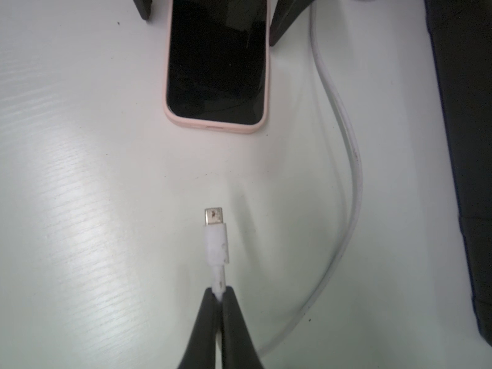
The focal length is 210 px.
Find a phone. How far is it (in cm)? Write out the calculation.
Position in the image: (216, 91)
Edges: (167, 64), (268, 66)
Size in pixels = √((268 - 167)² + (66 - 64)²) = 101 px
True size ≈ 8.0 cm
Depth = focal length · true size / size in pixels = 210 · 8.0 / 101 = 16.6 cm
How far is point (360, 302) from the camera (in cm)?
17.6
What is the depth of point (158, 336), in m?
0.143
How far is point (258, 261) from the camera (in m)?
0.160
